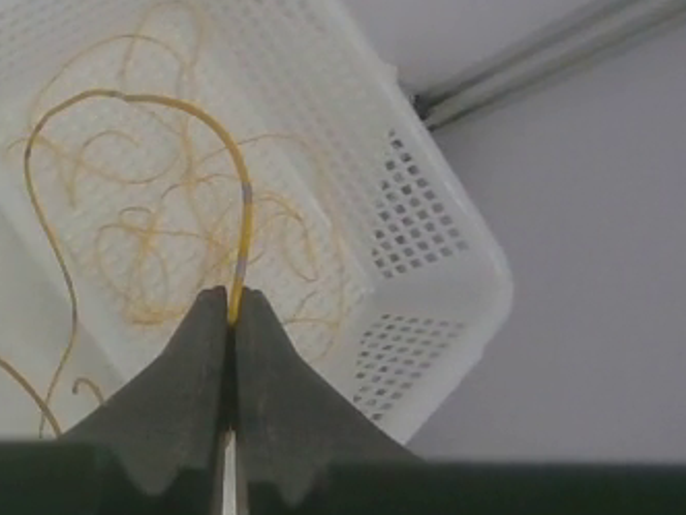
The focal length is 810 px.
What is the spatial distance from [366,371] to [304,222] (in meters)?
0.126

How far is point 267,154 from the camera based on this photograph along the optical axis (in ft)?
2.017

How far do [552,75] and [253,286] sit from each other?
0.289m

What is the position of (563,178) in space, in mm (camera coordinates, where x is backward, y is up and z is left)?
(-620, 59, -161)

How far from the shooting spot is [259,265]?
590 mm

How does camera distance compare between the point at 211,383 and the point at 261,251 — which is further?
the point at 261,251

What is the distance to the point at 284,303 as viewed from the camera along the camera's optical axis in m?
0.596

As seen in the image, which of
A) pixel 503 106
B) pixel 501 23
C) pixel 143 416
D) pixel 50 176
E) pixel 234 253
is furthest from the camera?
pixel 503 106

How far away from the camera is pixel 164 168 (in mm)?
560

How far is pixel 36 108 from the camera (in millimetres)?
510

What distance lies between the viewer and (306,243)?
620 millimetres

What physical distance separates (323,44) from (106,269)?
218 millimetres

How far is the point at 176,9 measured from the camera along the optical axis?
58.4 centimetres

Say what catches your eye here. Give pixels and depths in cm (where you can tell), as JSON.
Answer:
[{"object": "yellow cable", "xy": [131, 92]}, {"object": "basket", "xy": [420, 205], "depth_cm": 59.0}]

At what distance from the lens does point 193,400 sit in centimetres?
9.1

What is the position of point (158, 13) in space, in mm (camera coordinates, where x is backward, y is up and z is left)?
(-573, 181, 136)

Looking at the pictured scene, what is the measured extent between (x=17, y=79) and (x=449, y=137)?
40.0 cm

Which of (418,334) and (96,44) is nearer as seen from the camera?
(96,44)
